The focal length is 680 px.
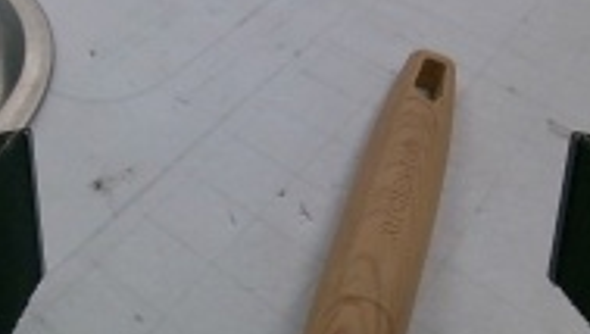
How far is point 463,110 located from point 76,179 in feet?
0.415

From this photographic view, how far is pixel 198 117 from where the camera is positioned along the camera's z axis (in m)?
0.214

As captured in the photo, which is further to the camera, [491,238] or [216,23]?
[216,23]

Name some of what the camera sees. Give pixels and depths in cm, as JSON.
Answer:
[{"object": "wooden handle", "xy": [385, 223], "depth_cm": 17.1}]

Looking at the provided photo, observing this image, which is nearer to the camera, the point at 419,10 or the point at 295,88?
the point at 295,88

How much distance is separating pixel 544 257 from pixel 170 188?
10.6 cm

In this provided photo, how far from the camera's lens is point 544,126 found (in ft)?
0.752

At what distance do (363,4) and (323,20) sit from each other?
2.0cm

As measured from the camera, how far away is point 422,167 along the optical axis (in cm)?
18.9

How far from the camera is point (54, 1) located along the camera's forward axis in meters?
0.244

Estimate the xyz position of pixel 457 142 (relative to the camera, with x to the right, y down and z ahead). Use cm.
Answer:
(5.1, -0.8, 21.9)

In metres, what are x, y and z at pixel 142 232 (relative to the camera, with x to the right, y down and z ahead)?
(-0.042, 0.018, 0.183)

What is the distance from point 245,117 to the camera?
0.709ft

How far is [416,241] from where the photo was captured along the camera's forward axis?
17.3 cm

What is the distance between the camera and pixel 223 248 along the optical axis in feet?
0.601

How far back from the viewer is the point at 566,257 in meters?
0.103

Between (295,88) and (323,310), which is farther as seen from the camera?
(295,88)

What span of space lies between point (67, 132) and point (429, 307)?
11.6 cm
